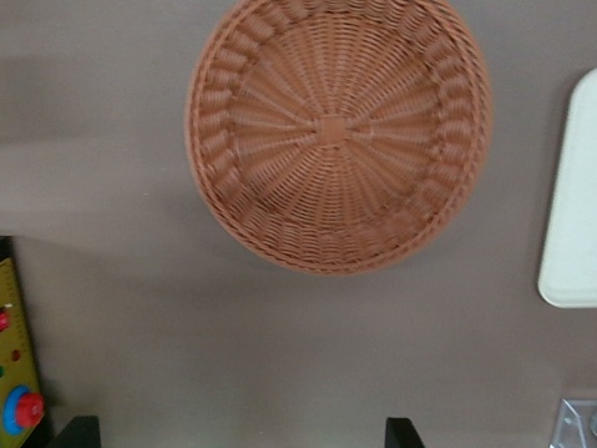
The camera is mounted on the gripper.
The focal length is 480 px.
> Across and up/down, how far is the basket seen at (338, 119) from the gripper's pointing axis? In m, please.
In the end effector's frame, pointing the fingers straight at the basket seen at (338, 119) calls for a shift of 0.072 meters to the right and 0.150 meters up.
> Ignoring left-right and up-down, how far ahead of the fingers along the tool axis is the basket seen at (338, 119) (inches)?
I'd say 14.5 inches.
